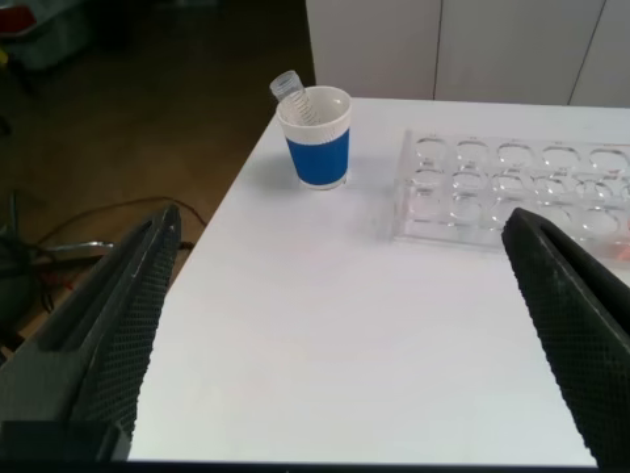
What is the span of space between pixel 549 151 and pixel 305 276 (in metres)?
0.25

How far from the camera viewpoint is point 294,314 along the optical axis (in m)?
0.38

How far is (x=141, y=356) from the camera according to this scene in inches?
3.60

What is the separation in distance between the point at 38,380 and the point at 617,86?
1.43 m

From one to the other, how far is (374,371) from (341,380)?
27mm

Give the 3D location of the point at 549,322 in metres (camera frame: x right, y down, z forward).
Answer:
(0.055, 0.020, 0.100)

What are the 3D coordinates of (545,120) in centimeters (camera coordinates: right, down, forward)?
(27.5, -13.9, 51.3)

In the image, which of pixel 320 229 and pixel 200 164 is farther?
pixel 200 164

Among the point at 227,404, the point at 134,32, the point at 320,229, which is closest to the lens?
the point at 227,404

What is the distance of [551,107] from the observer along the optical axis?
1.733ft

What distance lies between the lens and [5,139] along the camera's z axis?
2.24m

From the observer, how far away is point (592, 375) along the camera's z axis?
0.08 meters

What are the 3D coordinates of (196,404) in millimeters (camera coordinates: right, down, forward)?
(-96, 135, 340)

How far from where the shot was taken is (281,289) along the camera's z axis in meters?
0.40

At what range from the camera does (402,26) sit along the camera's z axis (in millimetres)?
1199

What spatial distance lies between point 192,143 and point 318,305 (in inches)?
69.41

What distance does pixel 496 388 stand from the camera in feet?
1.05

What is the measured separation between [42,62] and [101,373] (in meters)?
3.51

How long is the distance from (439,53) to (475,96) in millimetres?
184

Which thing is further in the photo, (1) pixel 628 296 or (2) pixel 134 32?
(2) pixel 134 32

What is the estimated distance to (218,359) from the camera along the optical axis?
14.32 inches

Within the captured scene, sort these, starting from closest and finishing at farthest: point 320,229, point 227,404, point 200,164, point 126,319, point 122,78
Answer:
point 126,319
point 227,404
point 320,229
point 200,164
point 122,78

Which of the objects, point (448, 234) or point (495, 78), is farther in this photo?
point (495, 78)
